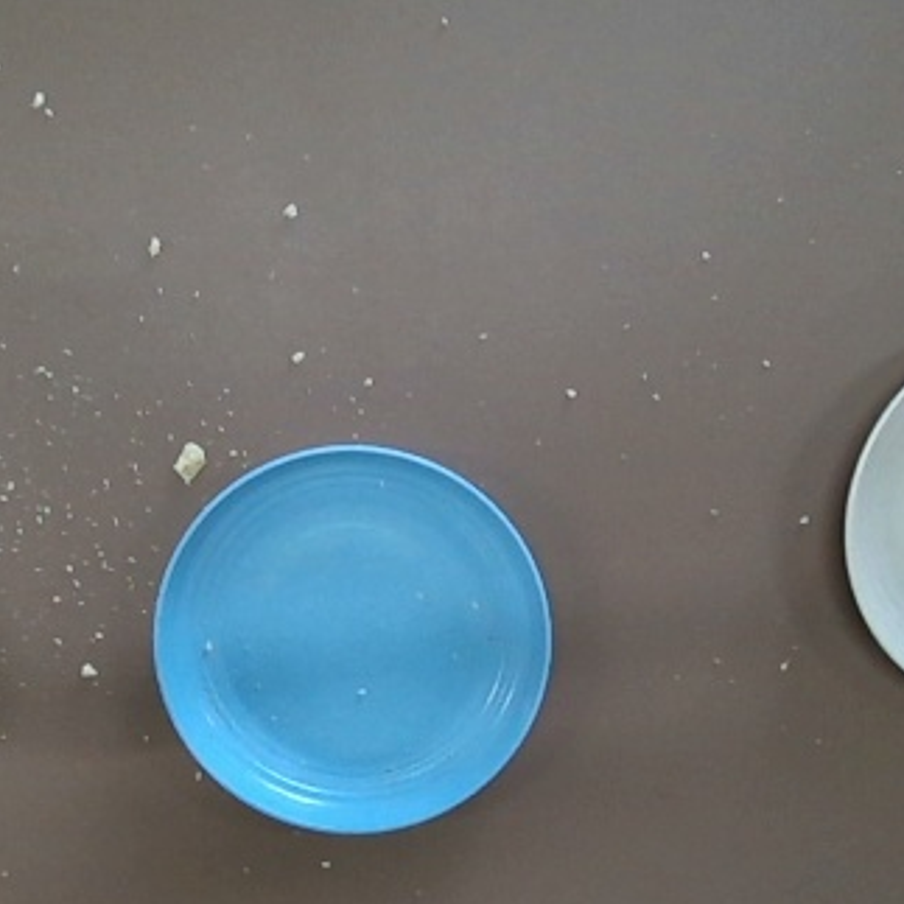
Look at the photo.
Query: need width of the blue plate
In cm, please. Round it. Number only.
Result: 20
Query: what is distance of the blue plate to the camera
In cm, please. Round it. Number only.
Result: 56
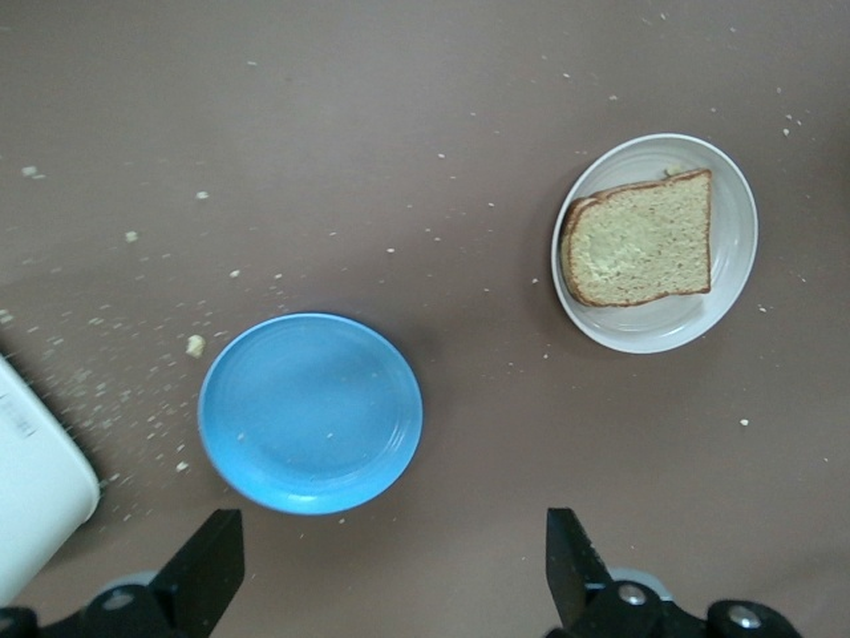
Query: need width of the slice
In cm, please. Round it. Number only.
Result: 14
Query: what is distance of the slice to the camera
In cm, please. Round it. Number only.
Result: 46
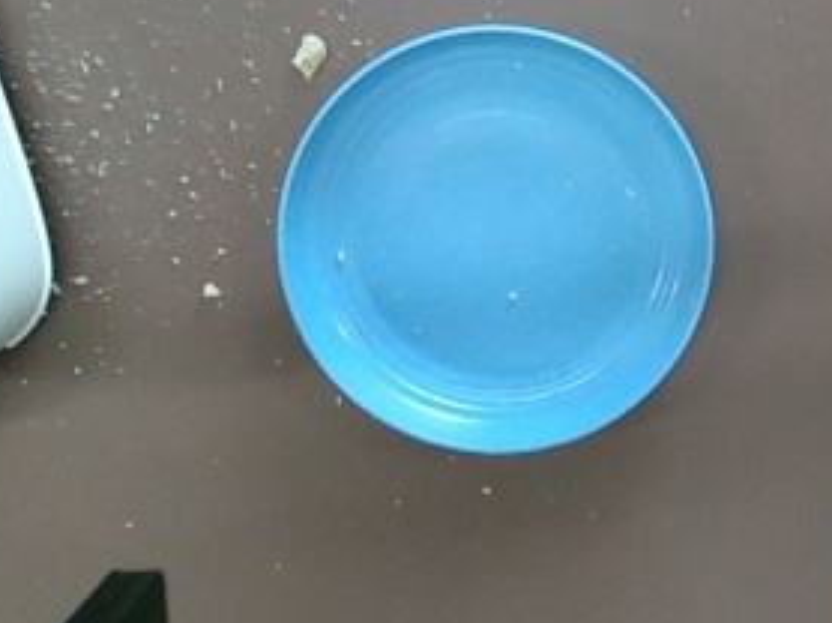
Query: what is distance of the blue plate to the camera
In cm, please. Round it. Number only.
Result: 54
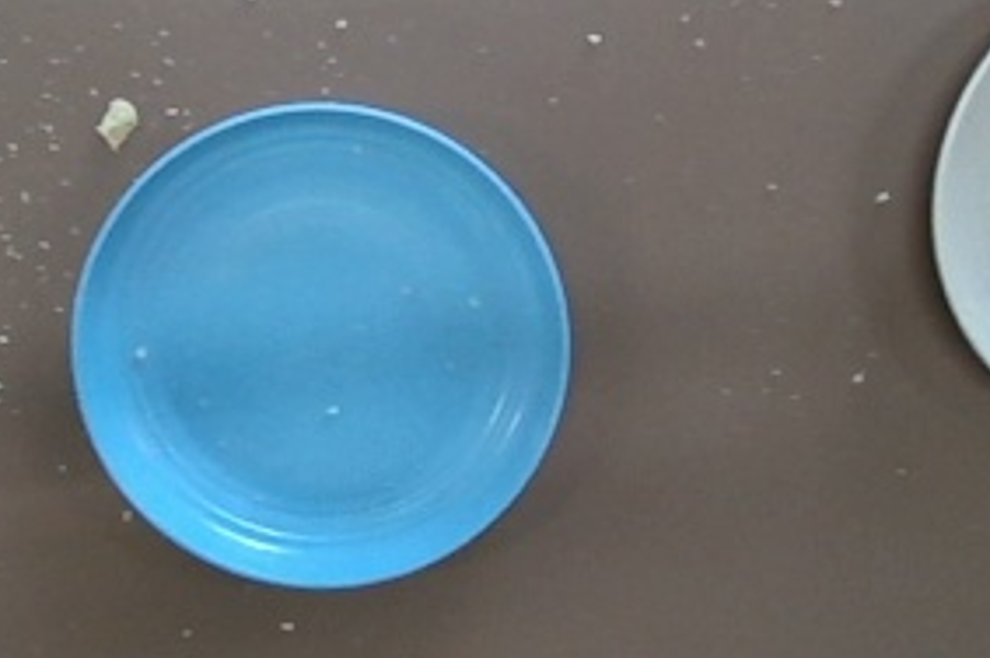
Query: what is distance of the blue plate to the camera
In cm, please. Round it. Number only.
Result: 55
